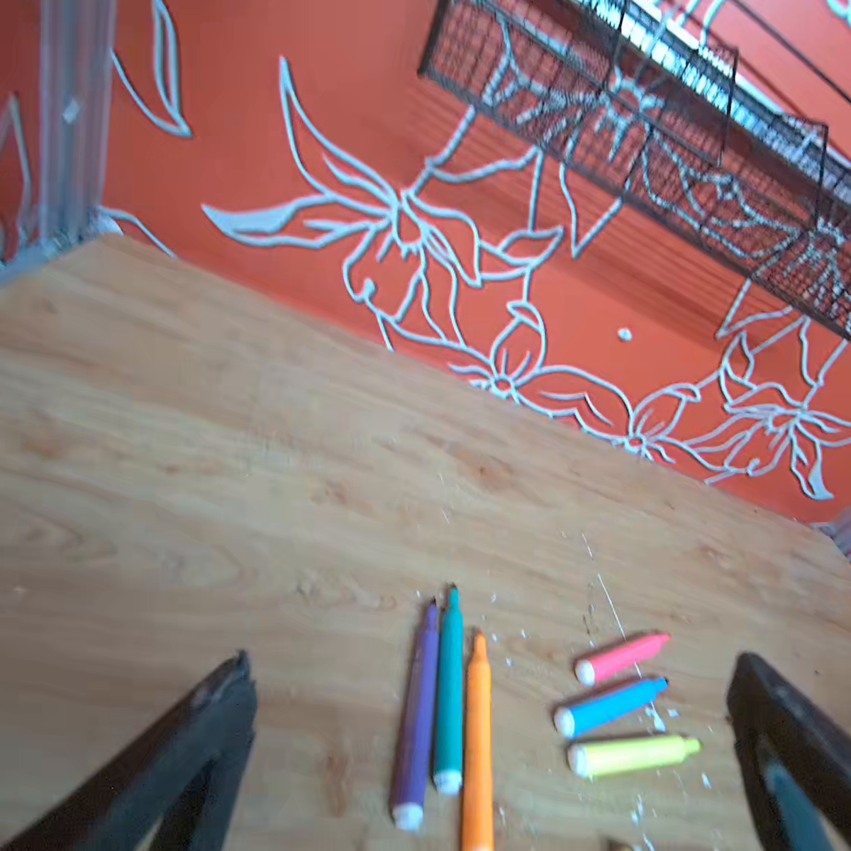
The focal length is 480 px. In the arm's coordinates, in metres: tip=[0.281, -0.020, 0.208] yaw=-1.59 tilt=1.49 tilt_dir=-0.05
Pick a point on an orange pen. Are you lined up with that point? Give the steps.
Orange pen: pixel (480, 671)
Spot straight below the gripper: below the picture
Gap right in the picture ≈ 0.093 m
Gap up in the picture ≈ 0.129 m
Picture right, in the arm's axes = (cos(yaw), sin(yaw)) = (cos(-1.59), sin(-1.59)) = (-0.019, -1.000)
Picture up, in the arm's axes = (-sin(yaw), cos(yaw)) = (1.000, -0.019)
Move = gap right × picture right + gap up × picture up = 0.093 × (-0.019, -1.000) + 0.129 × (1.000, -0.019) = (0.127, -0.095) m
Goal = tip + move = (0.281, -0.020) + (0.127, -0.095) = (0.408, -0.115) m
Distance to move = √(0.127² + (-0.095)²) = 0.159 m
Lined up (within 0.02 m)? 0.159 ≥ 0.02, so no
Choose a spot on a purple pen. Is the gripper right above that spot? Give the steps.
Purple pen: pixel (418, 719)
Spot straight below the gripper: below the picture
Gap right in the picture ≈ 0.053 m
Gap up in the picture ≈ 0.091 m
Picture right, in the arm's axes = (cos(yaw), sin(yaw)) = (cos(-1.59), sin(-1.59)) = (-0.019, -1.000)
Picture up, in the arm's axes = (-sin(yaw), cos(yaw)) = (1.000, -0.019)
Move = gap right × picture right + gap up × picture up = 0.053 × (-0.019, -1.000) + 0.091 × (1.000, -0.019) = (0.090, -0.055) m
Goal = tip + move = (0.281, -0.020) + (0.090, -0.055) = (0.371, -0.075) m
Distance to move = √(0.090² + (-0.055)²) = 0.105 m
Lined up (within 0.02 m)? 0.105 ≥ 0.02, so no
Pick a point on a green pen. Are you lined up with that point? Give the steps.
Green pen: pixel (452, 630)
Spot straight below the gripper: below the picture
Gap right in the picture ≈ 0.070 m
Gap up in the picture ≈ 0.149 m
Picture right, in the arm's axes = (cos(yaw), sin(yaw)) = (cos(-1.59), sin(-1.59)) = (-0.019, -1.000)
Picture up, in the arm's axes = (-sin(yaw), cos(yaw)) = (1.000, -0.019)
Move = gap right × picture right + gap up × picture up = 0.070 × (-0.019, -1.000) + 0.149 × (1.000, -0.019) = (0.148, -0.073) m
Goal = tip + move = (0.281, -0.020) + (0.148, -0.073) = (0.429, -0.093) m
Distance to move = √(0.148² + (-0.073)²) = 0.165 m
Lined up (within 0.02 m)? 0.165 ≥ 0.02, so no
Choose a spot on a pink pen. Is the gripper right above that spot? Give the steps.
Pink pen: pixel (598, 666)
Spot straight below the gripper: below the picture
Gap right in the picture ≈ 0.190 m
Gap up in the picture ≈ 0.158 m
Picture right, in the arm's axes = (cos(yaw), sin(yaw)) = (cos(-1.59), sin(-1.59)) = (-0.019, -1.000)
Picture up, in the arm's axes = (-sin(yaw), cos(yaw)) = (1.000, -0.019)
Move = gap right × picture right + gap up × picture up = 0.190 × (-0.019, -1.000) + 0.158 × (1.000, -0.019) = (0.154, -0.193) m
Goal = tip + move = (0.281, -0.020) + (0.154, -0.193) = (0.435, -0.213) m
Distance to move = √(0.154² + (-0.193)²) = 0.247 m
Lined up (within 0.02 m)? 0.247 ≥ 0.02, so no
